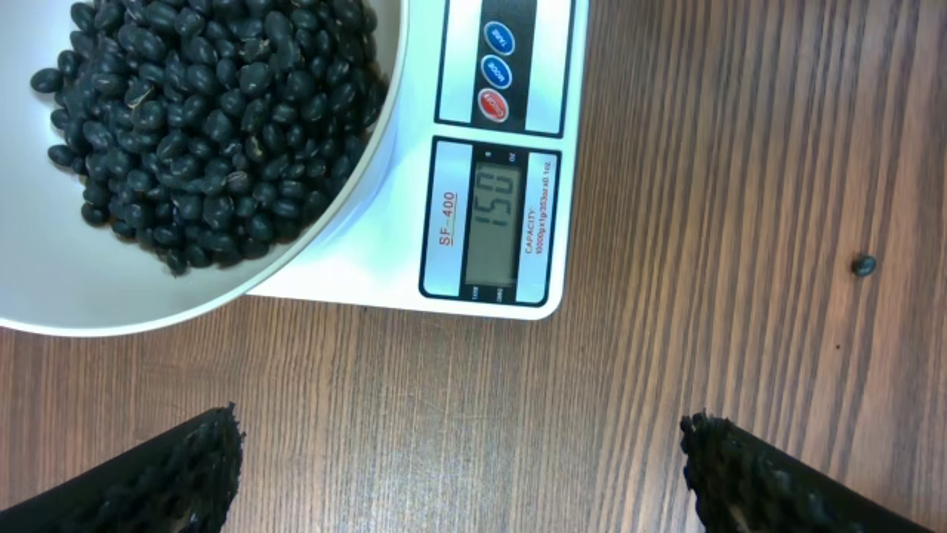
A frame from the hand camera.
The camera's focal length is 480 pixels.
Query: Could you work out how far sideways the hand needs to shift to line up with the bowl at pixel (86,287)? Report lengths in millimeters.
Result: left by 122
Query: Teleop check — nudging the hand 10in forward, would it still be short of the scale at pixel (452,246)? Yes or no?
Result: no
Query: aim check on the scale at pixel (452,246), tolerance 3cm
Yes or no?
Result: yes
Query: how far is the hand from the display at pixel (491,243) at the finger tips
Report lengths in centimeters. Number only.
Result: 11.8
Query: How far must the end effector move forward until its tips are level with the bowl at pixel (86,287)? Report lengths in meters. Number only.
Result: 0.060
